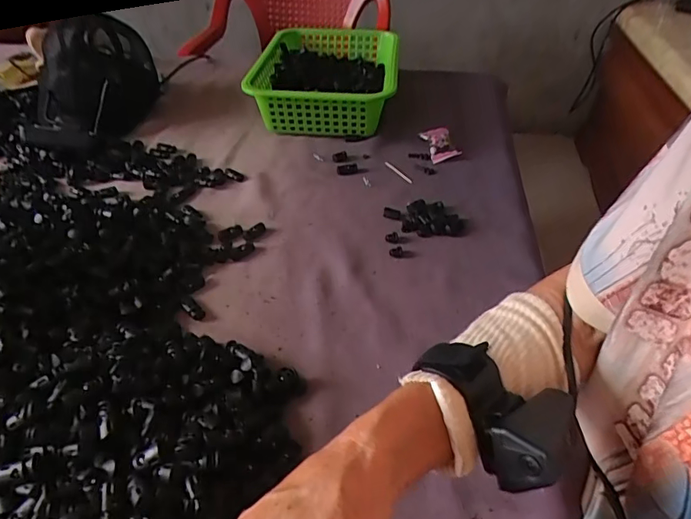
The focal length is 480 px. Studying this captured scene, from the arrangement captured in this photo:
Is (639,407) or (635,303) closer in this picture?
(635,303)

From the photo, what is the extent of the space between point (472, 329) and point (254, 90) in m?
0.506

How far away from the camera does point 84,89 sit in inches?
26.68

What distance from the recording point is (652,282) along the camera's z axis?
0.257 meters

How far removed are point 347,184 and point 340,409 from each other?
0.331 m

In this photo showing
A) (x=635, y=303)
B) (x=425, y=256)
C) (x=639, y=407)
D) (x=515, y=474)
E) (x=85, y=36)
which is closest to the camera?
(x=515, y=474)

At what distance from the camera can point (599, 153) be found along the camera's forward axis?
5.135 ft

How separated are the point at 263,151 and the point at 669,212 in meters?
0.533

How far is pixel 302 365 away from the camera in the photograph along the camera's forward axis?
16.15 inches

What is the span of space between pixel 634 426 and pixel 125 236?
469mm

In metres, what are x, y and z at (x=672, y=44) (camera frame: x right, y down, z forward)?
(0.814, -0.535, 1.187)

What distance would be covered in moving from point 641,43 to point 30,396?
1.495 metres

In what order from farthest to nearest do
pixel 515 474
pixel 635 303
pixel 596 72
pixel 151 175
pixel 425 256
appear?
pixel 596 72 > pixel 151 175 > pixel 425 256 > pixel 635 303 > pixel 515 474

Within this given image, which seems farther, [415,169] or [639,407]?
[415,169]

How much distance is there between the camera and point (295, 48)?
830 millimetres

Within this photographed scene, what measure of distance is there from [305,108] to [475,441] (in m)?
0.542

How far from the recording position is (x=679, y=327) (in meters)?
0.262

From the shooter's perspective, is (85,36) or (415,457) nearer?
(415,457)

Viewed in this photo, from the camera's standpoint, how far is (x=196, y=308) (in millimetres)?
452

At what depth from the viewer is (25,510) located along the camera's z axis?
30.4 cm

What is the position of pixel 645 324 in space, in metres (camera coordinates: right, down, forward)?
(0.173, 0.037, 0.275)

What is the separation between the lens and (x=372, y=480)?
21.6cm

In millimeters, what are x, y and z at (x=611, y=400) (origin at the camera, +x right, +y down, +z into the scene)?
(178, 95, 320)
